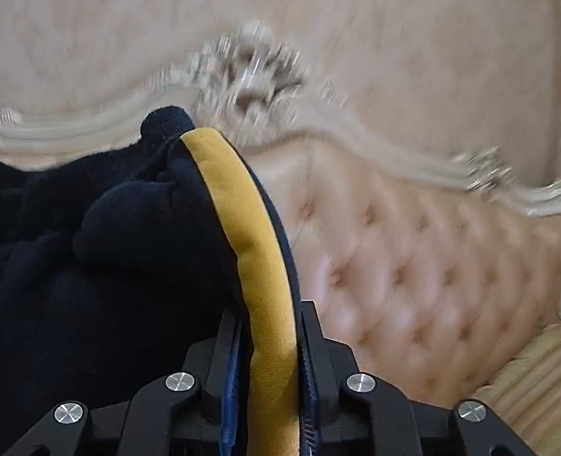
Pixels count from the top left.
Is the spot at pixel x=484, y=155 less than 40 centimeters from the camera?
no
If you stretched a string from the spot at pixel x=319, y=131 straight to the spot at pixel x=224, y=259, how long would it be? (in cm) Tell me briefly.
Estimated: 67.3 centimeters.
Find the depth of the spot at pixel x=426, y=392. (in cm) Tell me briefly.
Roughly 74.3 centimeters.
Between the spot at pixel x=218, y=389 and the spot at pixel x=423, y=354, which is nearer the lens? Tell me briefly.
Looks like the spot at pixel x=218, y=389.
